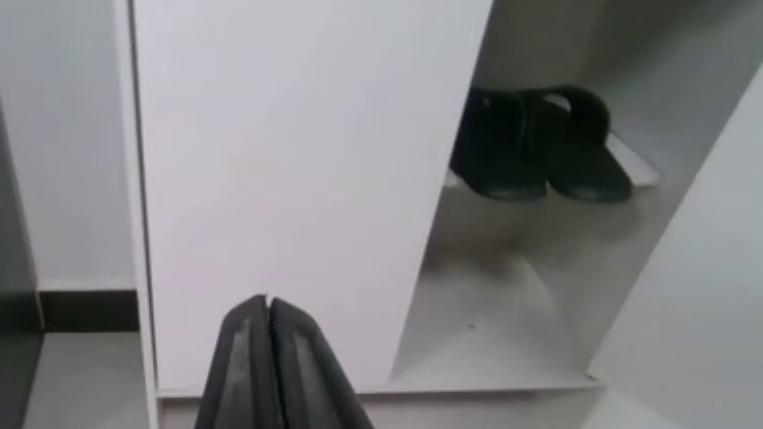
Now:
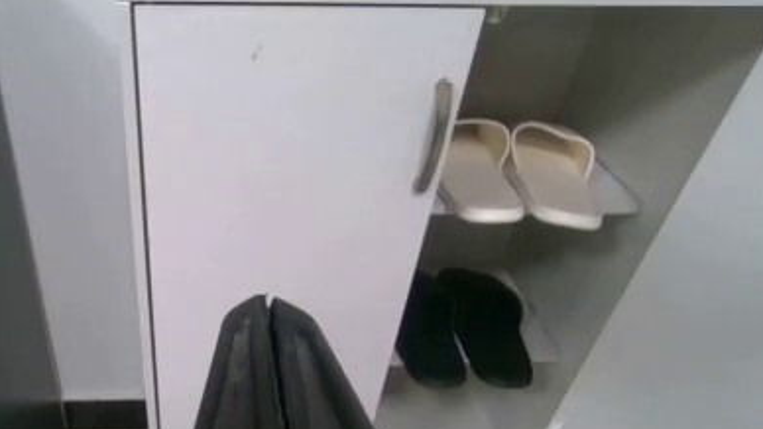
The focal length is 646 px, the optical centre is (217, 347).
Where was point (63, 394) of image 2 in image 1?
[39, 284]
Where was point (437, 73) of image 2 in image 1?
out of view
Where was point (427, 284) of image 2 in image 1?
[483, 102]
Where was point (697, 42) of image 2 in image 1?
out of view
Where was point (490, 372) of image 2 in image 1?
[574, 186]
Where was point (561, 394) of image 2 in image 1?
[662, 220]
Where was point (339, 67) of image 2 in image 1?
out of view
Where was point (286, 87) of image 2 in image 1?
out of view
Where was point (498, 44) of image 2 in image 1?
out of view
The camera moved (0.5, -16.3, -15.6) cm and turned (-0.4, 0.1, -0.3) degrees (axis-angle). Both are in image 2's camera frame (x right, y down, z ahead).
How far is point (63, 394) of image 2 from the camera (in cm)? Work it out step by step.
In image 1: (39, 284)
Lens distortion: small
Corrected for the turn = (39, 284) rotated by (0.4, -0.1, 0.3) degrees = (38, 278)
Disparity in y = 278 - 394 = -116 px
Pixels from centre = 278 - 347 = -69 px
Depth = (focal length * move down - pixels from centre * move ahead) / disparity = (646 * (-16.3) - (-69) * (-15.6)) / (-116) = (-10529.8 - 1076.4) / (-116) = -11606.2 / (-116) = 100.1 cm
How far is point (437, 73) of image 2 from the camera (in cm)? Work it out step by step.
In image 1: out of view, so can't triangulate
Estimated depth: about 45.1 cm
